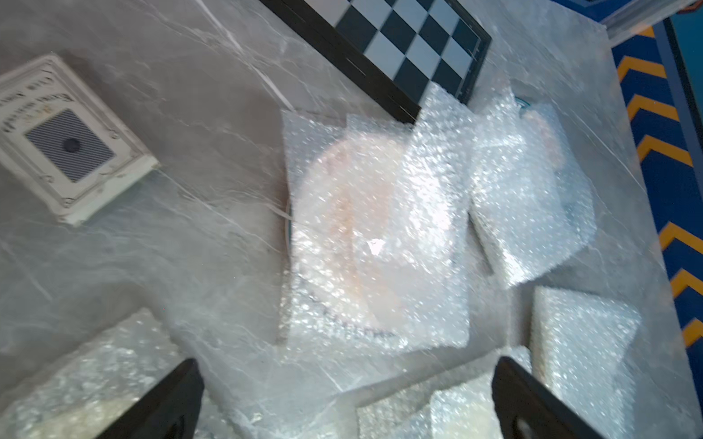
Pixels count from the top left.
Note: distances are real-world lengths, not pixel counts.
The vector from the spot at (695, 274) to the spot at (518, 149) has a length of 52.9 centimeters.
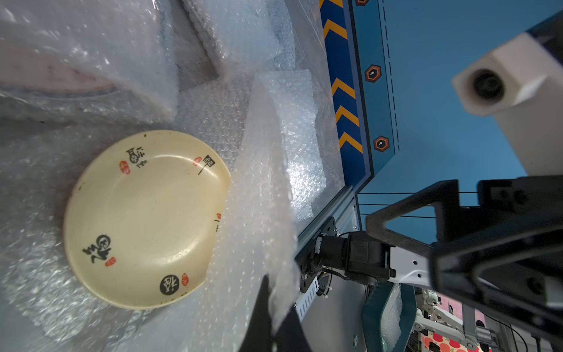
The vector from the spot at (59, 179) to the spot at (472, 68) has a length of 29.7 centimeters.
